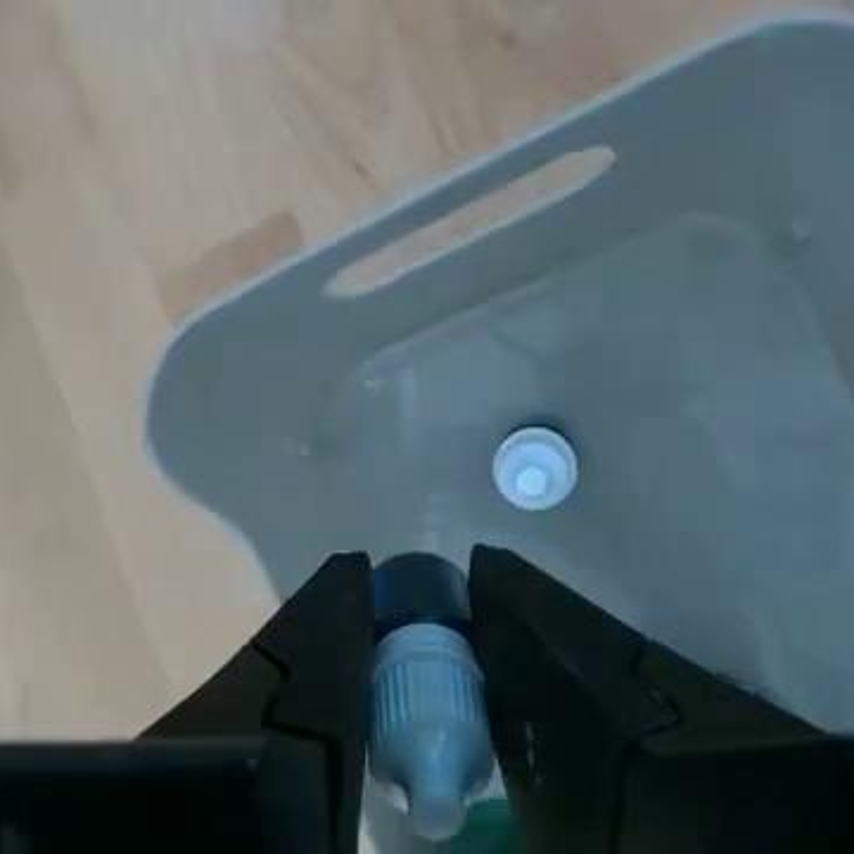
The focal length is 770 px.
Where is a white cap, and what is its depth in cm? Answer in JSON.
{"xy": [534, 461], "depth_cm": 15.5}
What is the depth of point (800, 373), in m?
0.176
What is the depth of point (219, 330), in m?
0.140
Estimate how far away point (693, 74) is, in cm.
11.2
